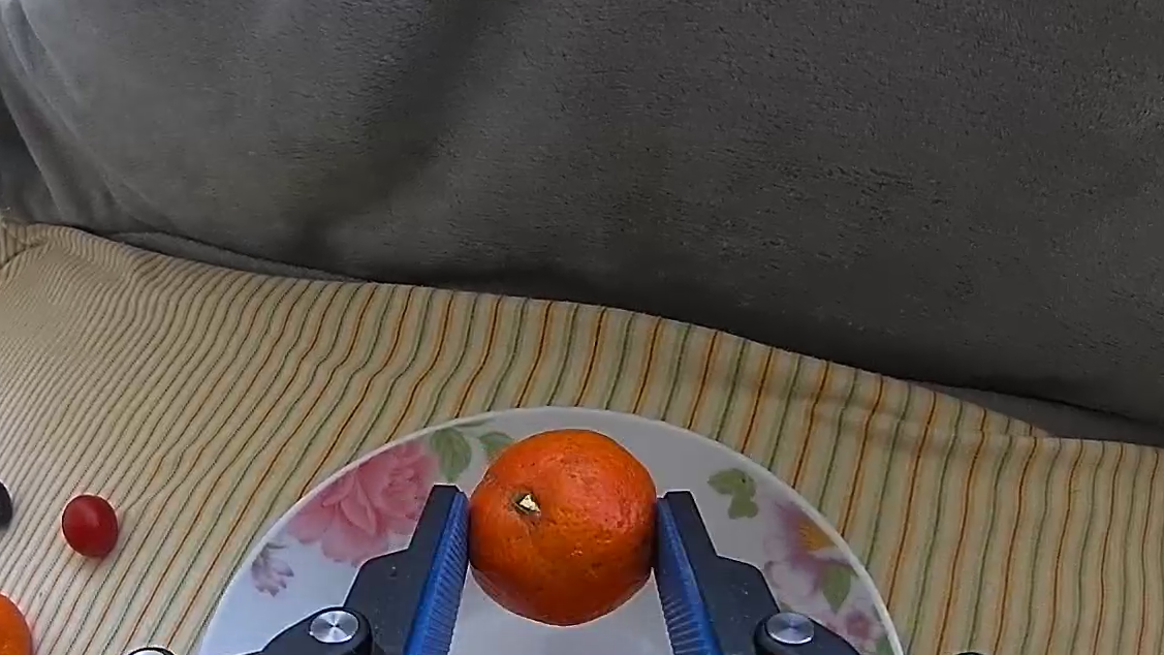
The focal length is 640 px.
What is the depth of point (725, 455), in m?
0.160
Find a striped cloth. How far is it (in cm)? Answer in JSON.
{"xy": [82, 399], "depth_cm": 25.5}
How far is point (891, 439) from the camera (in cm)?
17.7
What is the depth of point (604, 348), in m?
0.213
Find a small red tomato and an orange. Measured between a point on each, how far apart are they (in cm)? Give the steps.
Small red tomato: pixel (87, 521), depth ≈ 19.0 cm
Orange: pixel (563, 506), depth ≈ 11.1 cm
Difference in the image plane ≈ 18.6 cm
Depth difference = 19.0 − 11.1 = 7.9 cm
Straight-line distance = √(difference in the image plane² + depth difference²) = √(18.6² + 7.9²) = 20.2 cm
